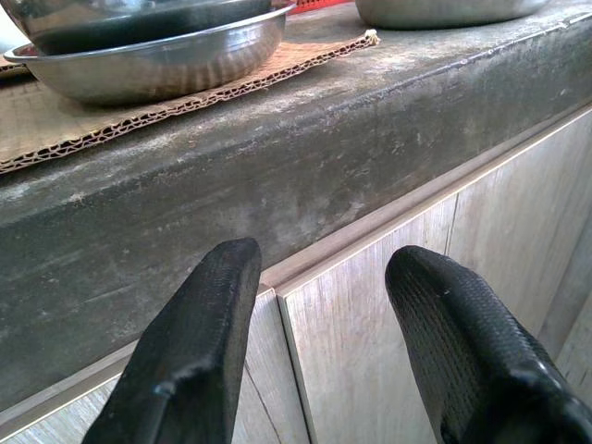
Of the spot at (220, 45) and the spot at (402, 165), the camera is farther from the spot at (402, 165).
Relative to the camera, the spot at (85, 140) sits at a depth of 5.9 in.
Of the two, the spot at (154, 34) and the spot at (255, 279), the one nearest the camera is the spot at (255, 279).
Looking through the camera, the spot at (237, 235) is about 7.0 in away.
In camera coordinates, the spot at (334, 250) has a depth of 8.8 in.
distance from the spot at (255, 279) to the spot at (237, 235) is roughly 3.4 in
